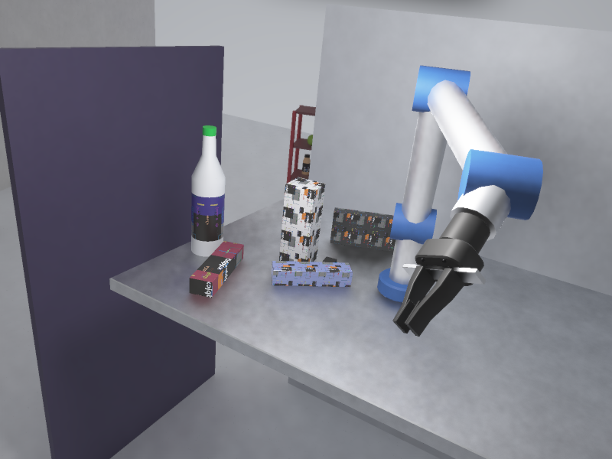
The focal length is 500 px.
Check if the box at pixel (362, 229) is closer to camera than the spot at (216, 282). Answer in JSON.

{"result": false}

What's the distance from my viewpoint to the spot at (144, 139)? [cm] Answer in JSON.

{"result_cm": 141.0}

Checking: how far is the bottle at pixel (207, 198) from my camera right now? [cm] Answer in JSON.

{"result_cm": 113.6}

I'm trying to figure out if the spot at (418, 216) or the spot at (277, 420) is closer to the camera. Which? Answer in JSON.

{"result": "spot at (418, 216)"}

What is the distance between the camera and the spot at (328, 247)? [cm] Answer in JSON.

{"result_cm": 130.6}

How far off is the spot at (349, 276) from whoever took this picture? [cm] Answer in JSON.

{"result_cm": 111.6}

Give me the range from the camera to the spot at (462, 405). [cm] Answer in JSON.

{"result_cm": 81.4}

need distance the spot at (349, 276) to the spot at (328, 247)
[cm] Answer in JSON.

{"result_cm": 20.2}

